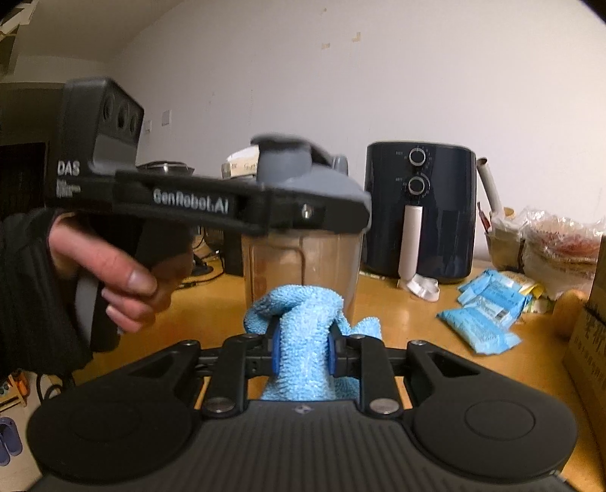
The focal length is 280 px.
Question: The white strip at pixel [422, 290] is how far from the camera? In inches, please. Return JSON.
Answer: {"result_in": 18.7}

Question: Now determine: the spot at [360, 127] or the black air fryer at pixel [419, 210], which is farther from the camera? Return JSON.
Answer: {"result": "spot at [360, 127]"}

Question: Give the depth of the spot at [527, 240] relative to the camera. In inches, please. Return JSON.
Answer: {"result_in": 16.2}

